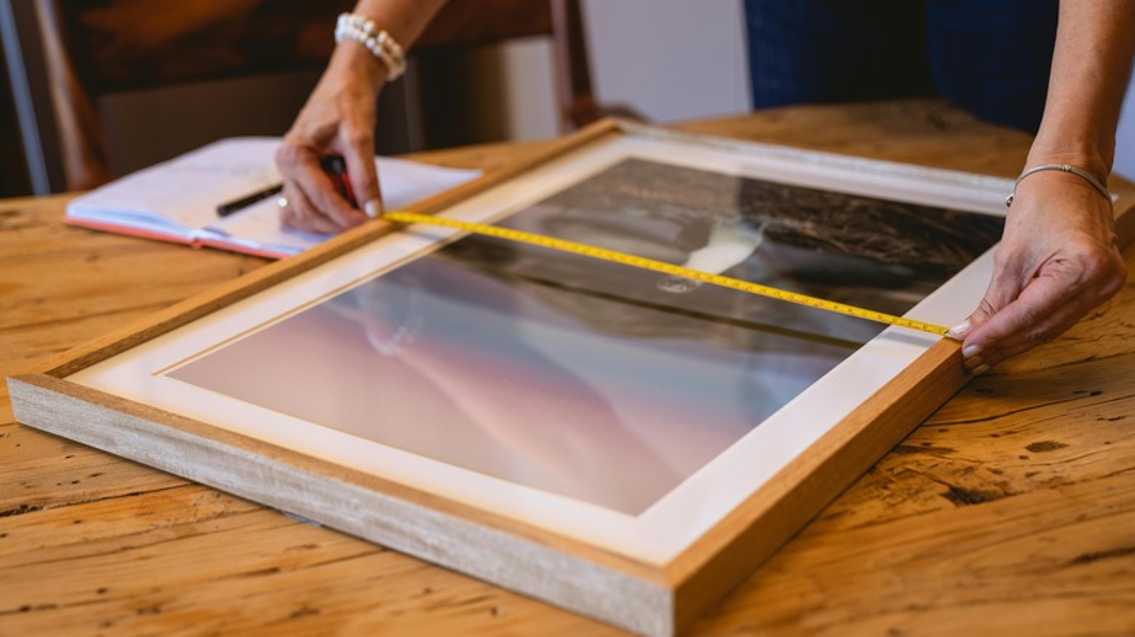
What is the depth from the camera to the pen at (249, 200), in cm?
136.5
